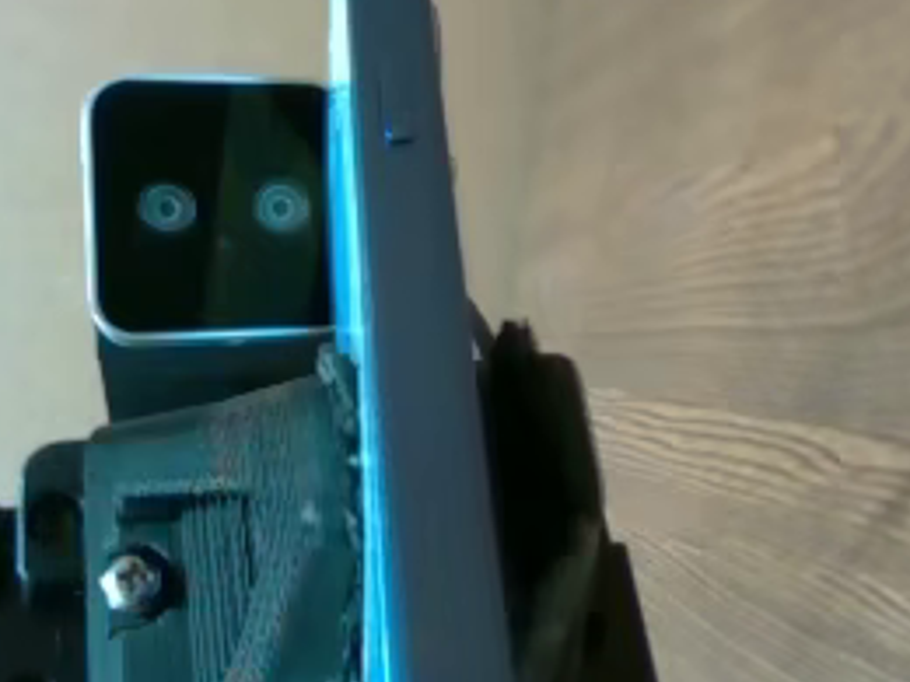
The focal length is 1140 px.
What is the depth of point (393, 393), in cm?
8.1
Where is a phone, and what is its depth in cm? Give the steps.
Position in the image: (204, 148)
Endpoints: (205, 77), (209, 336)
Apparent size = sqrt((209 - 205)^2 + (336 - 77)^2) = 259 px
Physical size: about 4.2 cm
Distance from the camera = focal length * physical size / apparent size = 1140 * 4.2 / 259 = 18.5 cm
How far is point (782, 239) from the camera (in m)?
0.473
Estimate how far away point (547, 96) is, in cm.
82.0
